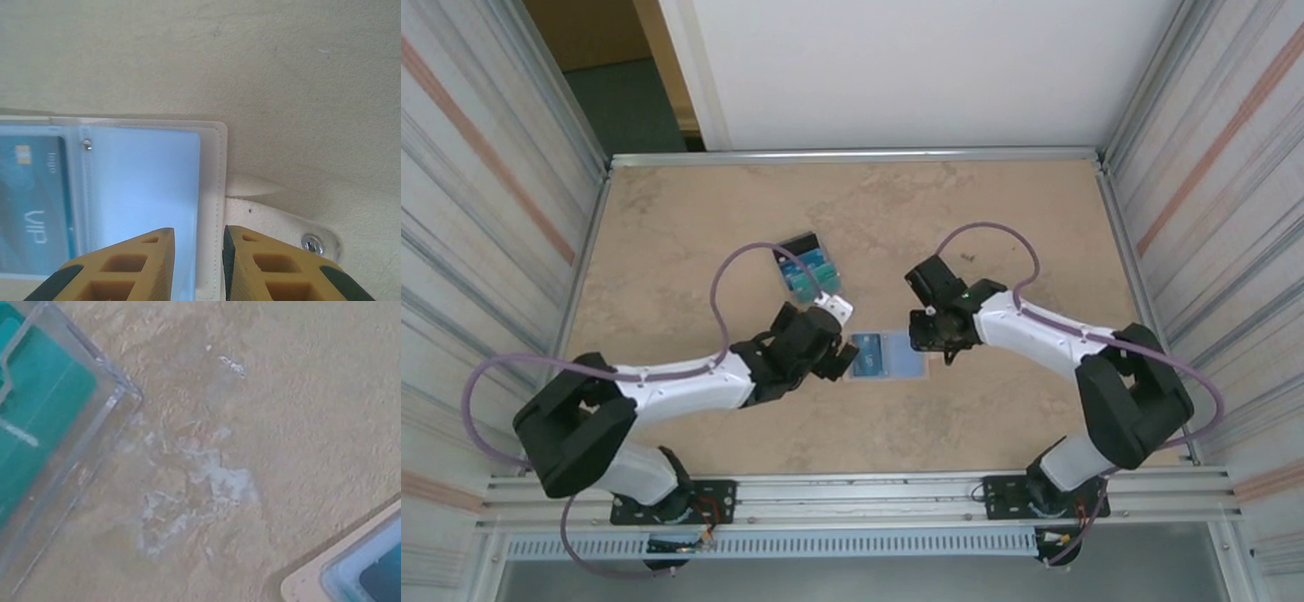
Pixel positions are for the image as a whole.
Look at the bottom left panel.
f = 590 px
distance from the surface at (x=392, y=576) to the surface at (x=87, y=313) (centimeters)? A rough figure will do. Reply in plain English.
Straight-line distance, the surface at (x=392, y=576) to the surface at (x=87, y=313): 15 centimeters.
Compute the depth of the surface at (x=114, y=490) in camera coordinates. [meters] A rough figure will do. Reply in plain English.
The surface at (x=114, y=490) has a depth from the camera of 0.20 meters.
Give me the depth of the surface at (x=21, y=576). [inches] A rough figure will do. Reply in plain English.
From the lens, the surface at (x=21, y=576) is about 7 inches away.
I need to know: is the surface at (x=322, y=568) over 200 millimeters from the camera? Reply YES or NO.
NO
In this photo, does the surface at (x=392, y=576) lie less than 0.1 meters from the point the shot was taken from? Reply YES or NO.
NO
